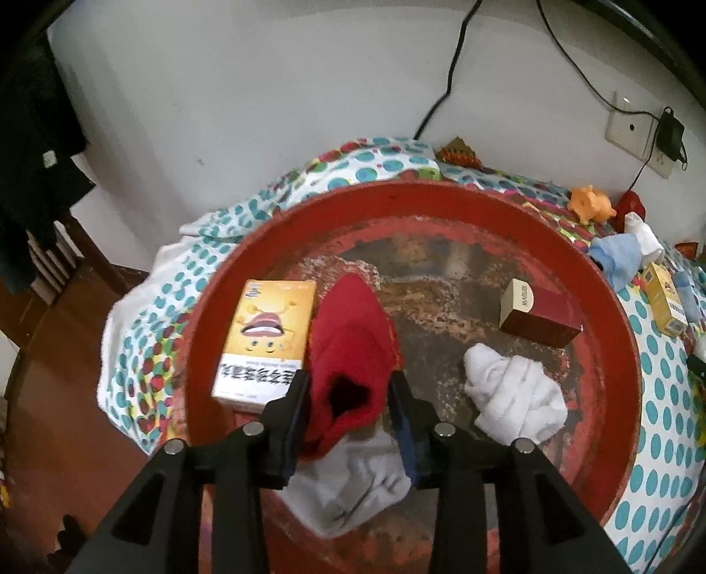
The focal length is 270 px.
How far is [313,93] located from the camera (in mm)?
315

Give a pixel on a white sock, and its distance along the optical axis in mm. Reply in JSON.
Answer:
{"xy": [514, 392], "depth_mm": 121}

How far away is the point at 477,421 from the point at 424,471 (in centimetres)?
8.5

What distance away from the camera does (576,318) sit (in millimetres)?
144

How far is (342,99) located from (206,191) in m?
0.40

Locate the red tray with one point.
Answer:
(608,309)

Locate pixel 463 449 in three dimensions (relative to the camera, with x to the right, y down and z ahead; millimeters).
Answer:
(33, 41, 65)

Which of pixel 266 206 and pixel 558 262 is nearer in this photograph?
pixel 558 262

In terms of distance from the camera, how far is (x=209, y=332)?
164 millimetres

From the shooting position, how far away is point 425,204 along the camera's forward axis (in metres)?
0.24

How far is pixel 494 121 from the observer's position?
270 millimetres

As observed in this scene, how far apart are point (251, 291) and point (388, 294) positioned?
100 mm

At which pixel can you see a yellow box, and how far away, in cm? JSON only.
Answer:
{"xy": [264, 340], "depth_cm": 15.3}

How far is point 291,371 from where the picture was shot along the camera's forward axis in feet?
0.46

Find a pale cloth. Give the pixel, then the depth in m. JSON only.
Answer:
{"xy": [348, 481], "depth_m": 0.095}

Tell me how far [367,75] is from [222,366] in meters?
0.39

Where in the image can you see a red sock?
[353, 340]

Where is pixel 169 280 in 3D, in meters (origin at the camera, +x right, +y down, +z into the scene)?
(-0.356, -0.049, 0.452)

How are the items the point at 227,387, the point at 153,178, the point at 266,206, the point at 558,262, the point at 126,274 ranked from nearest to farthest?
the point at 227,387 < the point at 558,262 < the point at 266,206 < the point at 153,178 < the point at 126,274

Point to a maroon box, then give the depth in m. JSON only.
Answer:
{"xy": [540, 316], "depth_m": 0.149}

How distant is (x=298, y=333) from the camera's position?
0.15 meters

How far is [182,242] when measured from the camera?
1.619ft

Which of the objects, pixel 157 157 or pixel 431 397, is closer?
pixel 431 397
